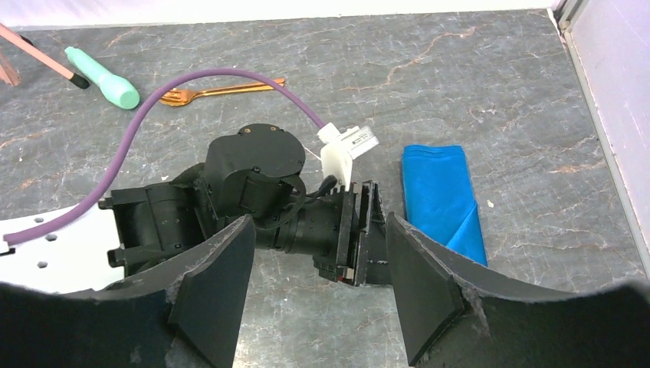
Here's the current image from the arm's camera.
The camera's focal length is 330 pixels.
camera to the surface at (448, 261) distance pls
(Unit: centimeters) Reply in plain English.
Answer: In this image, the depth of the surface at (448, 261) is roughly 9.1 centimeters.
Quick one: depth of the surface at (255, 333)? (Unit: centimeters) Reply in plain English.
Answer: The surface at (255, 333) has a depth from the camera of 37.4 centimeters.
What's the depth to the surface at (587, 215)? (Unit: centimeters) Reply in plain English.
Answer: Looking through the camera, the surface at (587, 215) is about 39.5 centimeters away.
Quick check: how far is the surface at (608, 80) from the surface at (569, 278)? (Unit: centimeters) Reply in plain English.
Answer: The distance from the surface at (608, 80) to the surface at (569, 278) is 30.6 centimeters.
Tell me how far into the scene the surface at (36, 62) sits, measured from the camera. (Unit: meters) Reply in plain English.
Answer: From where the picture was taken, the surface at (36, 62) is about 0.654 meters away.
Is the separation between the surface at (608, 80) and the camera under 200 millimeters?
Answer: No
